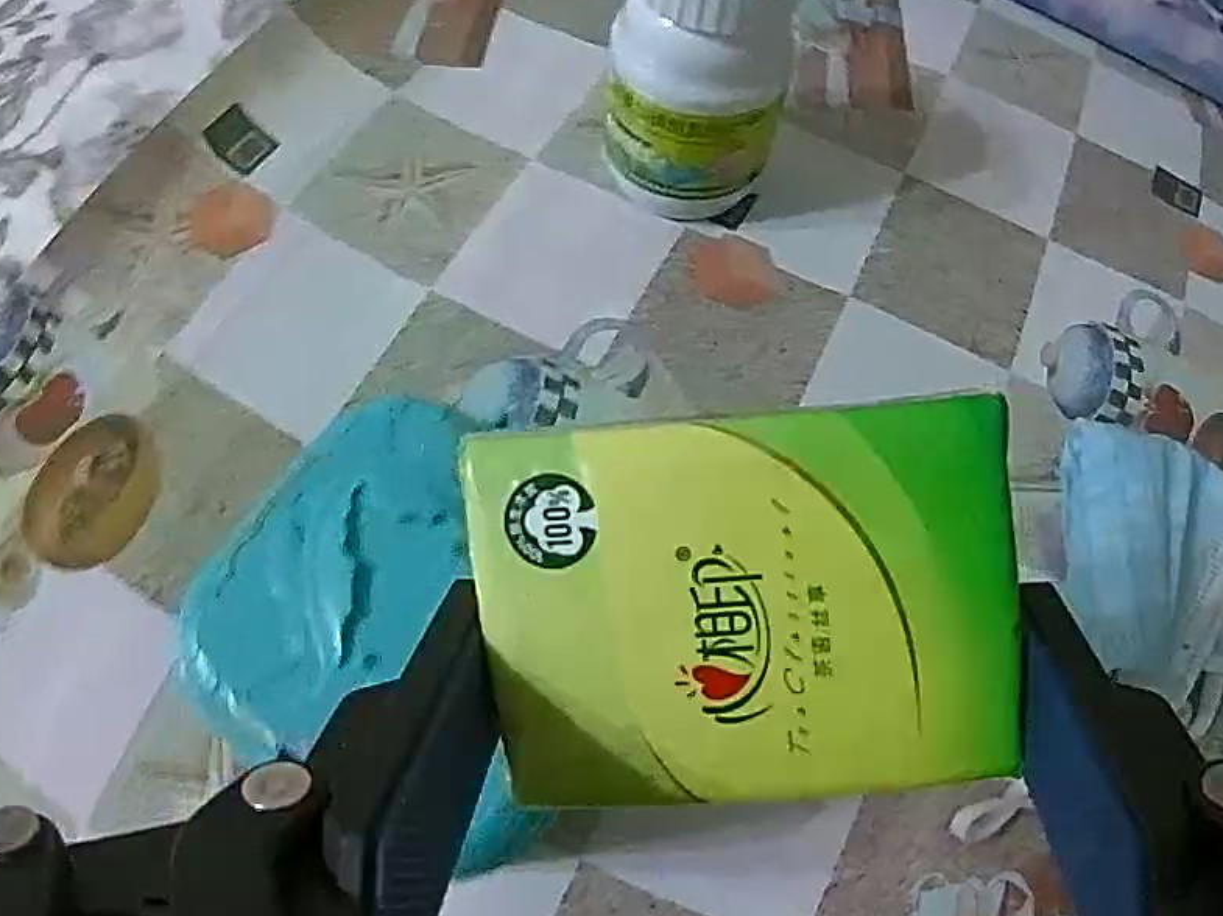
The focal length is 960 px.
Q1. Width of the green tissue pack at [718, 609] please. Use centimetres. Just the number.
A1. 6.0

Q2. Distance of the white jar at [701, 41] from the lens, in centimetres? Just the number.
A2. 26.5

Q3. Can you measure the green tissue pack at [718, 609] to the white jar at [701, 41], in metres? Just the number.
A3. 0.202

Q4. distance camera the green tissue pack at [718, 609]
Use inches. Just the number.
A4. 4.0

